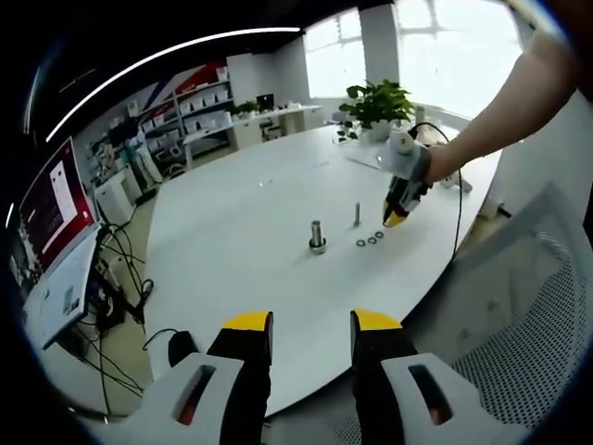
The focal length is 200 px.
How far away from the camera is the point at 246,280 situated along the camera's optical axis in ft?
1.171

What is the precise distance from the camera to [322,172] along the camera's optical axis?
685 millimetres

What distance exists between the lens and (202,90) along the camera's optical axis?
3.538 meters

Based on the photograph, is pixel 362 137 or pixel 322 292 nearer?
pixel 322 292

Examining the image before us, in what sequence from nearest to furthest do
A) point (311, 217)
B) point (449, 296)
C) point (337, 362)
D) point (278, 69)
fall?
point (337, 362), point (449, 296), point (311, 217), point (278, 69)

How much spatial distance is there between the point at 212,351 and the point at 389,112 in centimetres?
110.0

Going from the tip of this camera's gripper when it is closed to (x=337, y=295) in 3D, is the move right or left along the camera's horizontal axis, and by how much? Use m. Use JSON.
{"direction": "right", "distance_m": 0.052}

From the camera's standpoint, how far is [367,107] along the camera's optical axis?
2.845 ft

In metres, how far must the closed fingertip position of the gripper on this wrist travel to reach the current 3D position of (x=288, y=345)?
0.183

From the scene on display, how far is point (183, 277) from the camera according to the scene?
1.216ft

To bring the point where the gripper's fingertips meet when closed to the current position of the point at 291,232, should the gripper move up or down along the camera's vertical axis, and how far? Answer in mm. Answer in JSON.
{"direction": "up", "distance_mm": 36}

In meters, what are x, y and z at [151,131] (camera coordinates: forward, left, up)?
(3.304, 3.935, 2.371)

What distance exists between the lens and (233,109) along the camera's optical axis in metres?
2.780

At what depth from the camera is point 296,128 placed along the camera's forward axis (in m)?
3.386

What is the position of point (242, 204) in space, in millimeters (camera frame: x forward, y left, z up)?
(579, 203, 66)

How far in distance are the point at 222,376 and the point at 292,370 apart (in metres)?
0.230

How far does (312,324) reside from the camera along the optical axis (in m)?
0.278

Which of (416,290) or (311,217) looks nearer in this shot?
(416,290)

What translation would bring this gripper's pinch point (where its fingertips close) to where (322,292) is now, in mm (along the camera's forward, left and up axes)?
(197, -27, -63)

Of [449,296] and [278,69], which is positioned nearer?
[449,296]

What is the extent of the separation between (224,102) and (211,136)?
97.4 cm

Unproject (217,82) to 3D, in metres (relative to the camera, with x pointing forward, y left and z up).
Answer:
(3.609, 2.314, 3.626)

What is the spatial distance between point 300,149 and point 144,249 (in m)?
2.141

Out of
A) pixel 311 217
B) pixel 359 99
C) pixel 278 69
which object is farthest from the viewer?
pixel 278 69

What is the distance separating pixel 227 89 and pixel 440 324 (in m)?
5.653

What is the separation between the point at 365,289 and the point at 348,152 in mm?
688

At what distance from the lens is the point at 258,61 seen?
3863 millimetres
